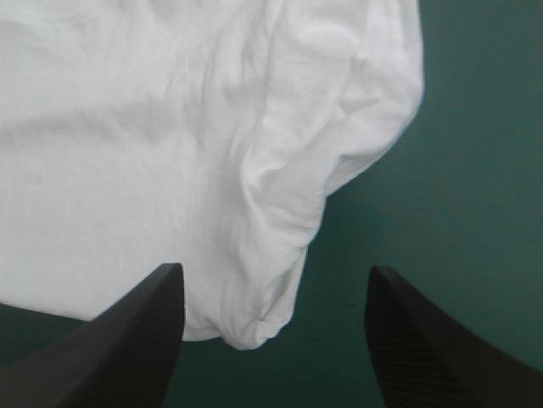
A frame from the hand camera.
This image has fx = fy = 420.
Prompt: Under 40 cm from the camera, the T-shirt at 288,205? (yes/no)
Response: Yes

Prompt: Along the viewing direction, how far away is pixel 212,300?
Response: 24.7 cm

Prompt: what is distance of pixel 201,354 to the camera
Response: 27.4 cm

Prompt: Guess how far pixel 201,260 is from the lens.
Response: 25.7 cm

